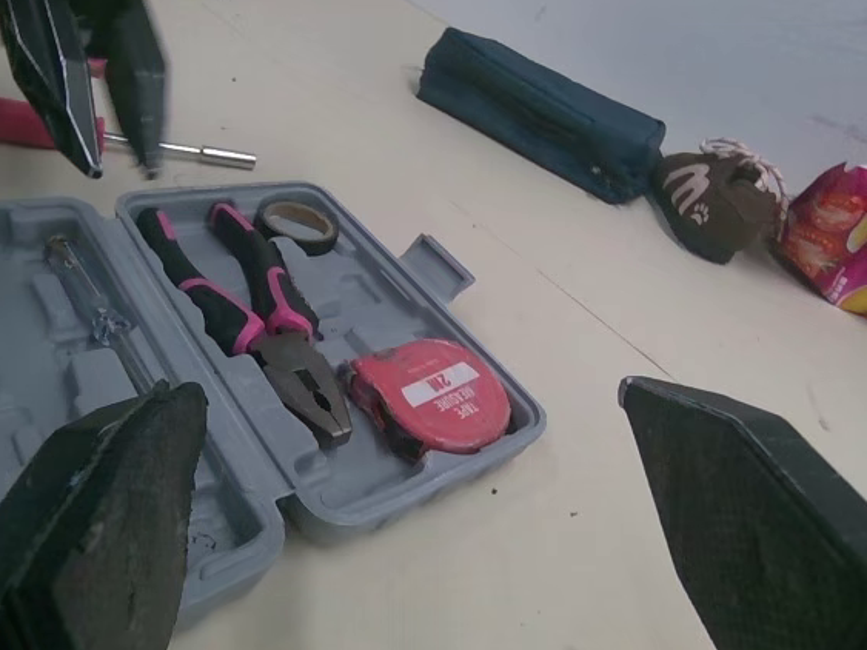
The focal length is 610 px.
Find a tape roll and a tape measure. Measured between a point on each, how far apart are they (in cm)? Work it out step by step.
Tape roll: pixel (310, 227), depth ≈ 33.6 cm
Tape measure: pixel (430, 395), depth ≈ 24.5 cm
Gap across the image ≈ 10.1 cm
Depth gap = 33.6 − 24.5 = 9.1 cm
Distance = √(gap across the image² + depth gap²) = √(10.1² + 9.1²) = 13.6 cm
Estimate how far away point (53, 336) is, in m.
0.23
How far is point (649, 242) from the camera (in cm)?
50.5
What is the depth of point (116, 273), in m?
0.24
